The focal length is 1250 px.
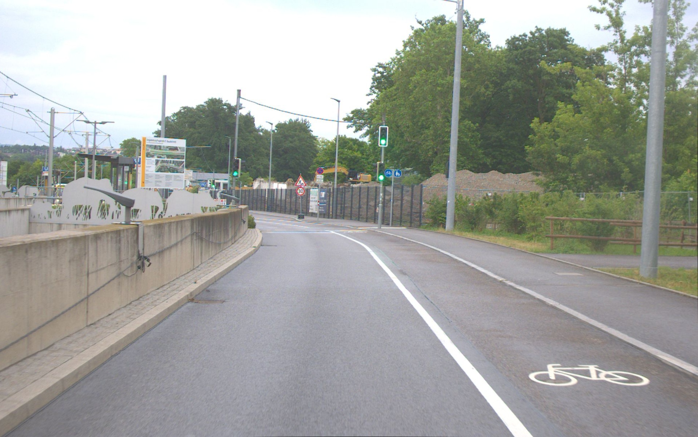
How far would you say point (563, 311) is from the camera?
16414mm

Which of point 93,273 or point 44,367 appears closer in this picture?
point 44,367

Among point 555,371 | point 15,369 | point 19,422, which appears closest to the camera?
point 19,422

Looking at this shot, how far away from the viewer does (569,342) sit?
1323cm

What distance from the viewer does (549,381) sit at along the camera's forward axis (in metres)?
10.4

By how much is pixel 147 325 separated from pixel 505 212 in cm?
3791

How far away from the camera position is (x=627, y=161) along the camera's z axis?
191 ft

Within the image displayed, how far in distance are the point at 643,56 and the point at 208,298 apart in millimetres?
45170

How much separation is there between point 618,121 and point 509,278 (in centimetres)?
3764

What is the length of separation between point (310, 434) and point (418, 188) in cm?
5455

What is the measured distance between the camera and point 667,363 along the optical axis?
11451mm

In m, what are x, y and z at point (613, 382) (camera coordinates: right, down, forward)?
(2.23, 1.39, 10.41)

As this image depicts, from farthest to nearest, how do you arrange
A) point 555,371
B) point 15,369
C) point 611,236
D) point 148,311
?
point 611,236 → point 148,311 → point 555,371 → point 15,369

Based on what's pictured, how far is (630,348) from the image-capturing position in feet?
41.3

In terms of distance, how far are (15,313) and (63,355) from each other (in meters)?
1.10

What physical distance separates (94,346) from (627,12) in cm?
5130

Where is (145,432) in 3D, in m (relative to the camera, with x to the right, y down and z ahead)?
(-1.29, 1.38, 7.98)

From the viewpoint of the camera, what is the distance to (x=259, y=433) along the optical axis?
803 centimetres

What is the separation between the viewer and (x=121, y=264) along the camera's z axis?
47.0 ft

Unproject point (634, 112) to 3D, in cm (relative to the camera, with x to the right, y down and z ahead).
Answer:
(1349, -470, 5828)

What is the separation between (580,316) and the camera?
1580 cm

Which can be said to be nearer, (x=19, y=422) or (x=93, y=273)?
(x=19, y=422)

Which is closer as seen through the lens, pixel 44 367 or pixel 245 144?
pixel 44 367
